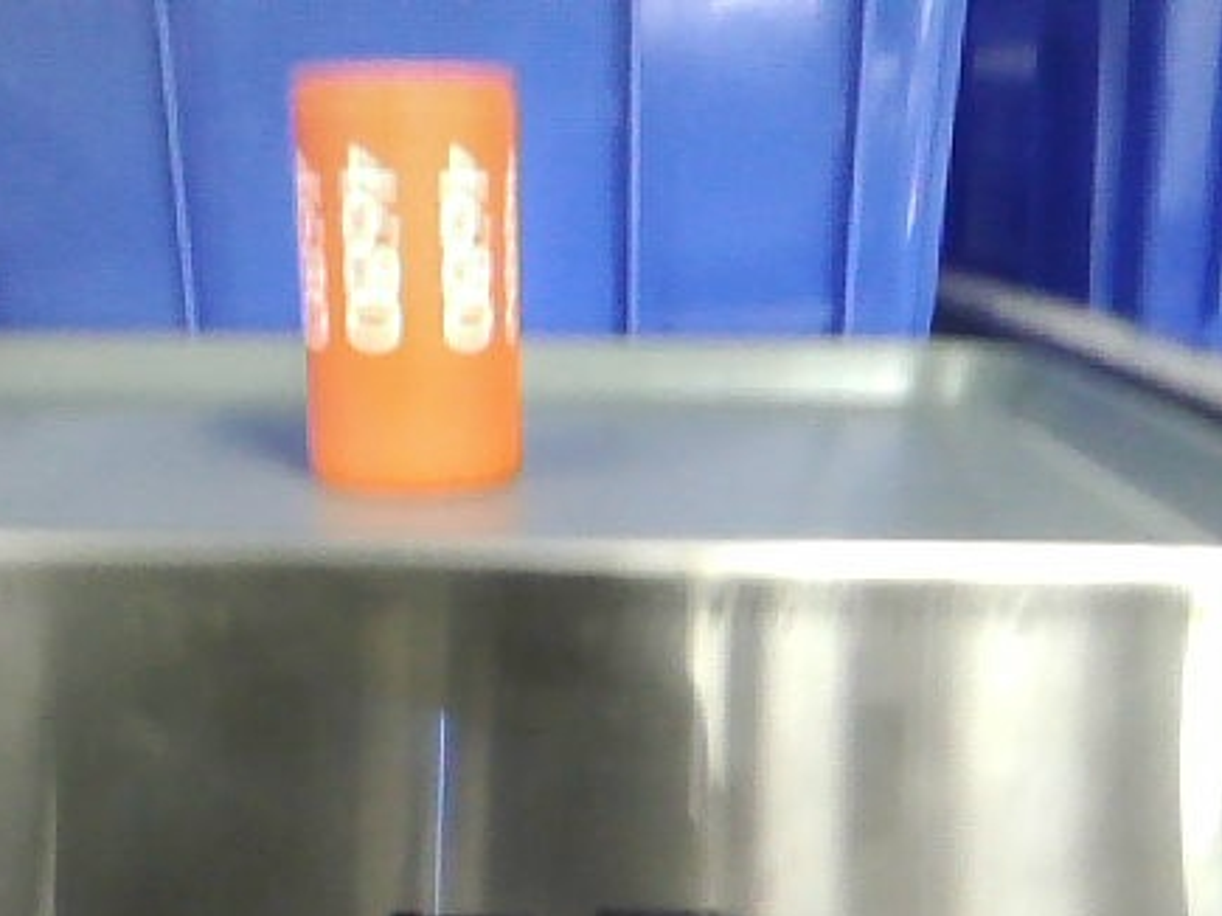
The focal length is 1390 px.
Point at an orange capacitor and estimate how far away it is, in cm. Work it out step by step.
Position in the image: (403, 141)
Edge pixels: (404, 62), (412, 489)
Apparent span = √((412 - 404)² + (489 - 62)²) = 427 px
Physical span ≈ 8.2 cm
Distance = focal length · physical span / apparent span = 1390 · 8.2 / 427 = 26.7 cm
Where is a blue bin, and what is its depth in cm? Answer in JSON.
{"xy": [728, 161], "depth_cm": 42.2}
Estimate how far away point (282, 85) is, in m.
0.42
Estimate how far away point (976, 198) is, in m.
0.70
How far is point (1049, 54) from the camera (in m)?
0.60
